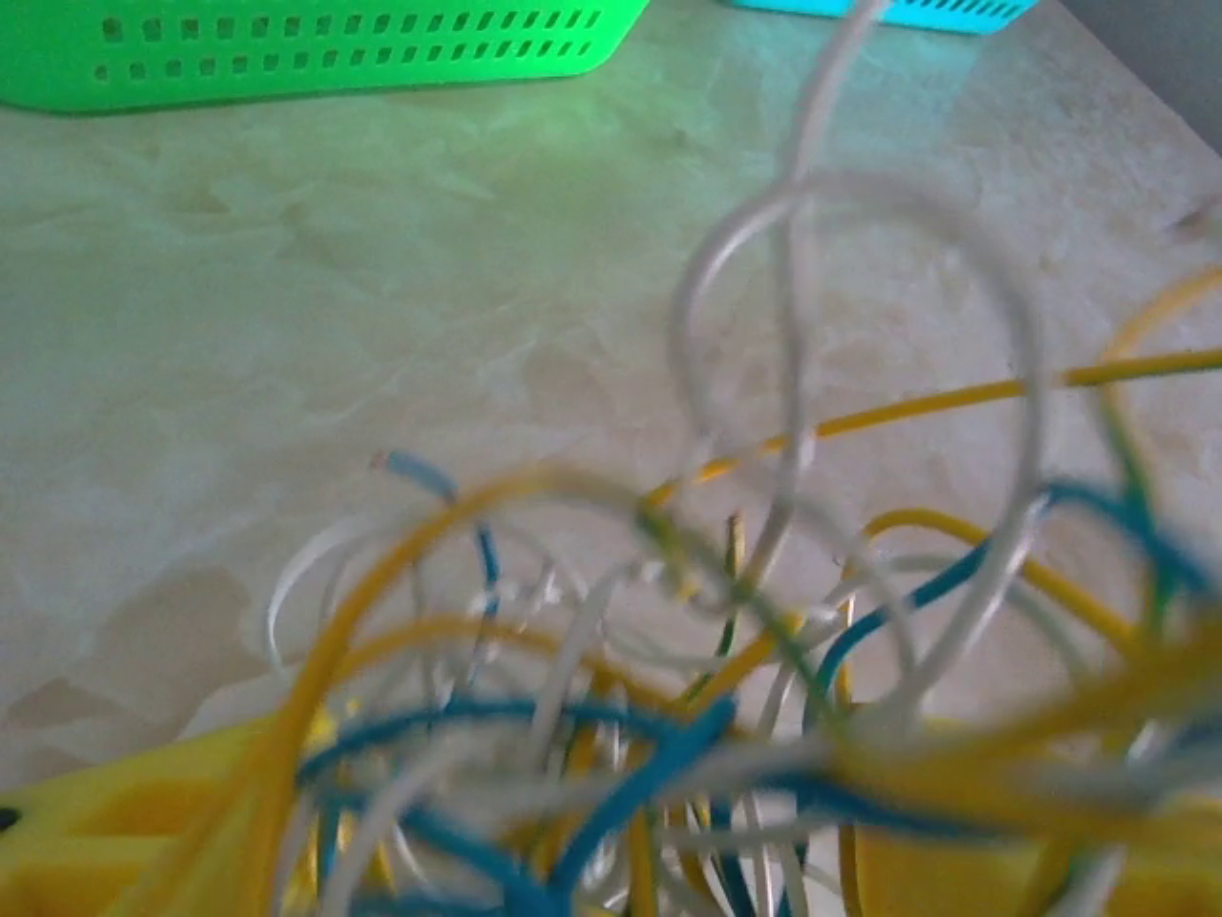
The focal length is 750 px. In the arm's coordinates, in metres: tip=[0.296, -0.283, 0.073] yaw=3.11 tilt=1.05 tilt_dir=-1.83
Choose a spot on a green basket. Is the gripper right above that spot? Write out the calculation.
Green basket: pixel (73, 56)
Where the gripper would land: (487, 799)
Offset right in the picture ≈ -0.108 m
Offset up in the picture ≈ 0.134 m
Picture right, in the arm's axes = (cos(yaw), sin(yaw)) = (cos(3.11), sin(3.11)) = (-1.000, 0.032)
Picture up, in the arm's axes = (-sin(yaw), cos(yaw)) = (-0.032, -1.000)
Move = offset right × picture right + offset up × picture up = -0.108 × (-1.000, 0.032) + 0.134 × (-0.032, -1.000) = (0.104, -0.137) m
Target = tip + move = (0.296, -0.283) + (0.104, -0.137) = (0.400, -0.420) m
Length of the move = √(0.104² + (-0.137)²) = 0.172 m
Lined up (within 0.02 m)? 0.172 ≥ 0.02, so no
